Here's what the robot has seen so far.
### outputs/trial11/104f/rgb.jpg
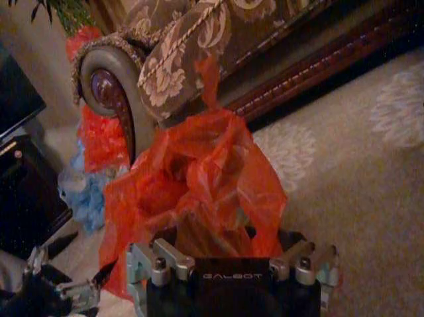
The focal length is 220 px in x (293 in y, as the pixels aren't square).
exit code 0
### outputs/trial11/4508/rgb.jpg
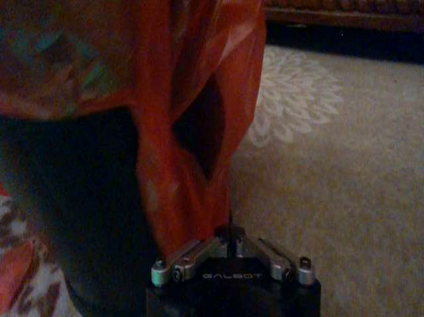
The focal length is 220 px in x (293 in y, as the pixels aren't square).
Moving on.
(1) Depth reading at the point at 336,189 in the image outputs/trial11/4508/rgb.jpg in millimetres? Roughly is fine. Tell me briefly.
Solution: About 337 millimetres.
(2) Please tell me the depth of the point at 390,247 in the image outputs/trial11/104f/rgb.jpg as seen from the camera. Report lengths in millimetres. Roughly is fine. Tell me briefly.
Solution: 395 millimetres.
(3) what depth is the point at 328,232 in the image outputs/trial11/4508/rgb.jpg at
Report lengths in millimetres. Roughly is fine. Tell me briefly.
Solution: About 291 millimetres from the camera.
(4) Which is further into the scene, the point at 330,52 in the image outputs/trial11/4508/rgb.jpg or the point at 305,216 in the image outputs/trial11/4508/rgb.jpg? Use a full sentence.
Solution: The point at 330,52 in the image outputs/trial11/4508/rgb.jpg is the farther one.
